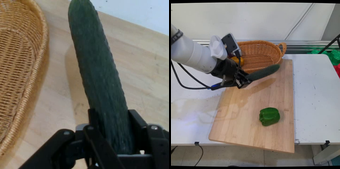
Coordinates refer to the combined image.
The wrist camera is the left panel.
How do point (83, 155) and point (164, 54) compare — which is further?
point (164, 54)

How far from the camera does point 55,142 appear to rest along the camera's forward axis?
12.3cm

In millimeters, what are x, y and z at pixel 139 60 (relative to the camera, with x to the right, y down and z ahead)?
(97, -42, 381)

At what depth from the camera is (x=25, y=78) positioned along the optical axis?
1.263 feet

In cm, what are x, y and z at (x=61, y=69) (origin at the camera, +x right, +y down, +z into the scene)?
(-4.2, -2.8, 39.2)

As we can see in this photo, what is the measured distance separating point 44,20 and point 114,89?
225mm

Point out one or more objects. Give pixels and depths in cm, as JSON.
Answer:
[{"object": "wooden cutting board", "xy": [158, 70], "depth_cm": 37.0}, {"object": "long dark green cucumber", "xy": [98, 73], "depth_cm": 18.1}]

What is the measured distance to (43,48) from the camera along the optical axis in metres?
0.321

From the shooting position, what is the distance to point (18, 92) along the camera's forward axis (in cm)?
37.6

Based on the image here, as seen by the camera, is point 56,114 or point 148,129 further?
point 56,114

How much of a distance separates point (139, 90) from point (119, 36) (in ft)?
0.378

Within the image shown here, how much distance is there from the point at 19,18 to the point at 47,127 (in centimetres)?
23.1

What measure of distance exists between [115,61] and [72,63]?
0.257ft

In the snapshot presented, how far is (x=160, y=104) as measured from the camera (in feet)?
1.129

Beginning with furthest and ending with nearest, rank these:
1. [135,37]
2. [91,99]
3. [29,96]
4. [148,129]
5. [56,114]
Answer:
1. [135,37]
2. [56,114]
3. [29,96]
4. [91,99]
5. [148,129]

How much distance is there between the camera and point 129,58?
385 millimetres

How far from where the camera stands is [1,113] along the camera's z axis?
36.4cm

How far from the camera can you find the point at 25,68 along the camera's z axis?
0.395m
